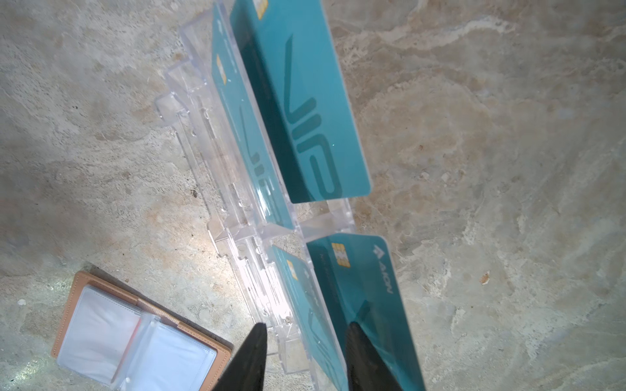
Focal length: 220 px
### What depth does the camera see pixel (251, 19) at?
8.8 cm from the camera.

### So how far away from us is pixel (453, 129) in this picture?
Pixel (453, 129) sits about 17.0 cm away.

### between pixel (126, 126) and pixel (178, 322) which is further from camera
Farther: pixel (178, 322)

